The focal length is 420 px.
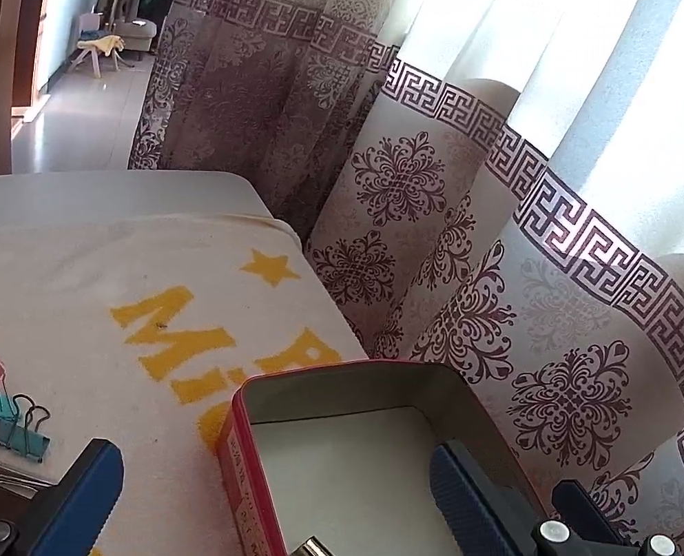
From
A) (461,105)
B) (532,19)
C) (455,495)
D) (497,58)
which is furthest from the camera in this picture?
(461,105)

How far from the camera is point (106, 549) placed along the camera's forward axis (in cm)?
16.4

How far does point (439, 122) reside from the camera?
0.485 meters

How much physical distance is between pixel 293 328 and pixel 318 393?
0.097 m

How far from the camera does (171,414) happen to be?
0.249 meters

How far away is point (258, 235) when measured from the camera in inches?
17.80

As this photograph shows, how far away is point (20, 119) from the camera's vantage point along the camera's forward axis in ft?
5.724

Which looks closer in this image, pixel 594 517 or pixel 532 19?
pixel 594 517

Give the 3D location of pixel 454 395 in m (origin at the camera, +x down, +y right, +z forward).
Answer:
(0.087, 0.088, 0.309)

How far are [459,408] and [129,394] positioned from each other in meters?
0.239

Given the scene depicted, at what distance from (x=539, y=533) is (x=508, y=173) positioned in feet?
1.176

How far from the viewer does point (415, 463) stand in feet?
0.958

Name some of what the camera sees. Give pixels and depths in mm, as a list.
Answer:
- red tin box (248, 501): 189 mm
- white table (27, 192): 370 mm

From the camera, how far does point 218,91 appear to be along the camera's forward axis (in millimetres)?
465

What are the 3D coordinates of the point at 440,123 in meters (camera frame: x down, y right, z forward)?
(-0.189, 0.124, 0.487)

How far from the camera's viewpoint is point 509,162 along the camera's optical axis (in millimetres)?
371

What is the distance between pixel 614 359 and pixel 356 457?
0.232 meters

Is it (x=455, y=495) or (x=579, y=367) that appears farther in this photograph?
(x=579, y=367)
